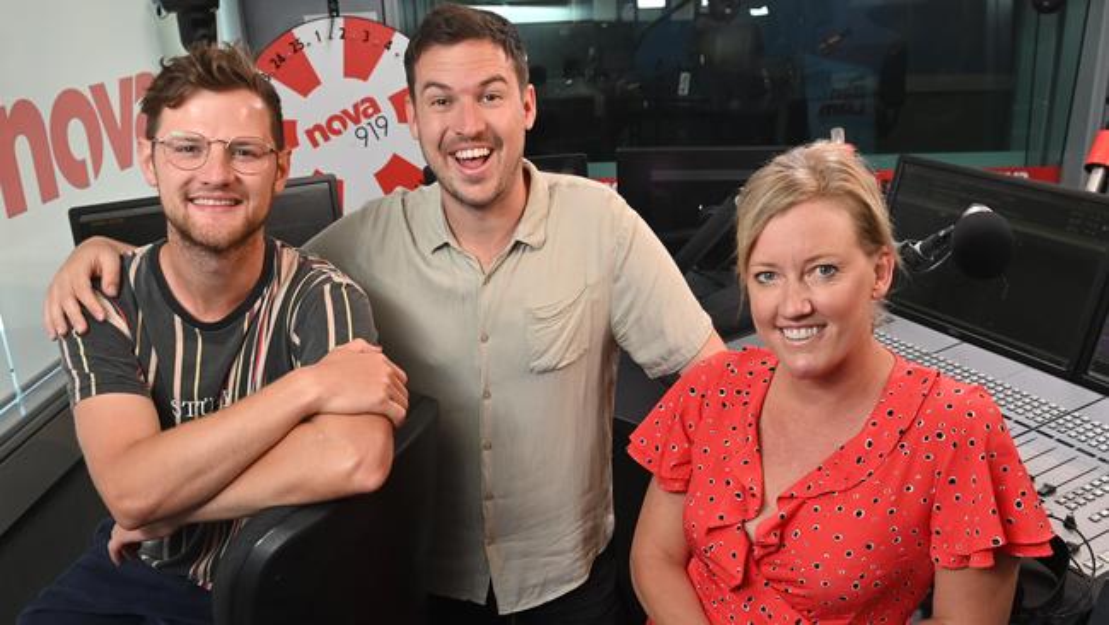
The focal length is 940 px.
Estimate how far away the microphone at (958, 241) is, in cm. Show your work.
Edges: (897, 244), (1013, 244)
Actual span parallel to the image plane ≈ 21.3 cm
Apparent span = 1013 - 897 = 116 px
Depth = focal length × actual span / apparent span = 940 × 21.3 / 116 = 172.6 cm
